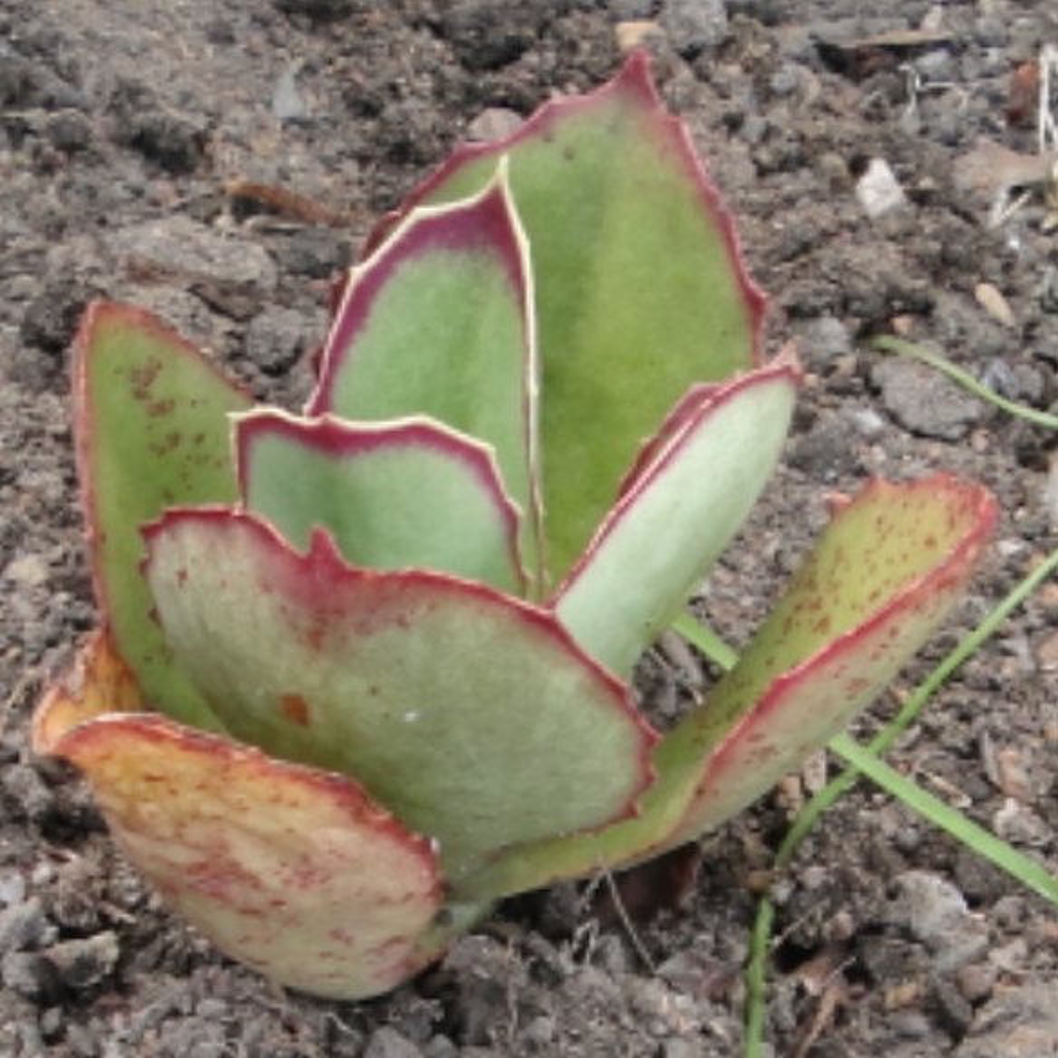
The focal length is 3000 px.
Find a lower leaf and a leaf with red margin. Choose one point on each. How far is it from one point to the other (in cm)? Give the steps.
Lower leaf: pixel (256, 846), depth ≈ 36.2 cm
Leaf with red margin: pixel (792, 674), depth ≈ 36.4 cm
Offset across the image ≈ 6.8 cm
Depth offset = 36.4 − 36.2 = 0.2 cm
Straight-line distance = √(offset across the image² + depth offset²) = √(6.8² + 0.2²) = 6.8 cm
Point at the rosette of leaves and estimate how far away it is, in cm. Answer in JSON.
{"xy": [462, 562], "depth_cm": 37.9}
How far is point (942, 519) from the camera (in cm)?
38.4
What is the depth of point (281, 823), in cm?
35.7
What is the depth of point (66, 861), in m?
0.453
